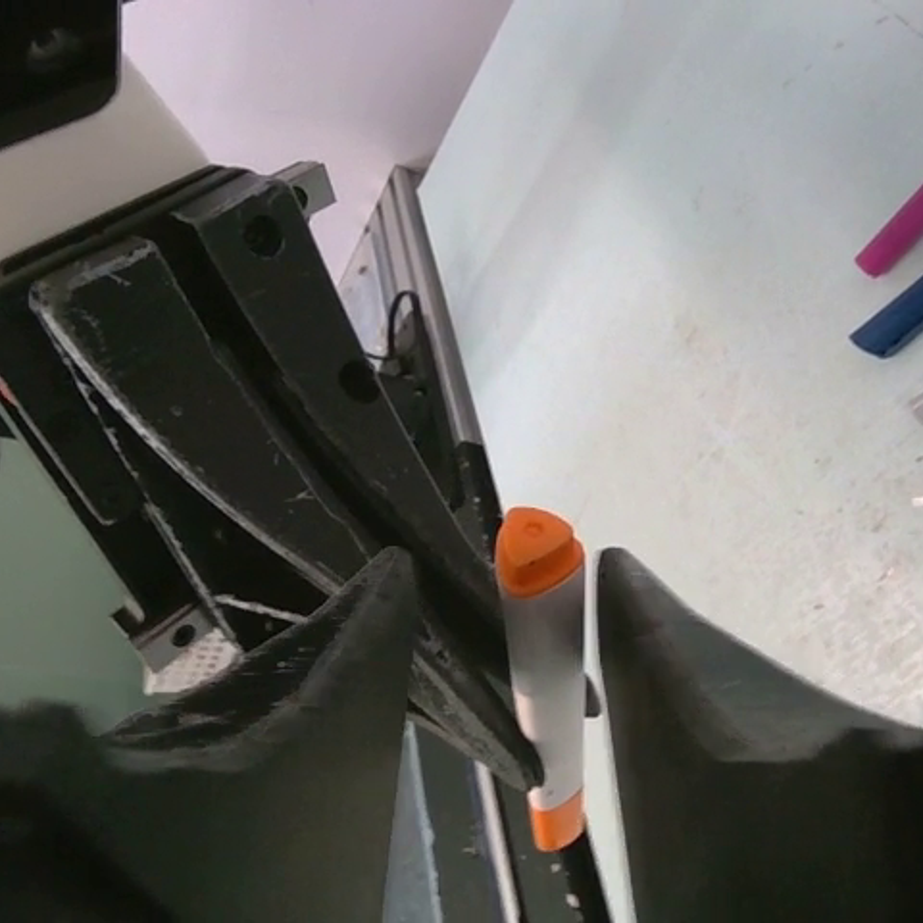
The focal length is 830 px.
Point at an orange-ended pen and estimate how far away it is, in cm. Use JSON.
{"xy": [537, 547], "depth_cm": 11.4}
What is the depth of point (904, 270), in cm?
28.6
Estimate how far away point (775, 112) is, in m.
0.357
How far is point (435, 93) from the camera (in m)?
0.755
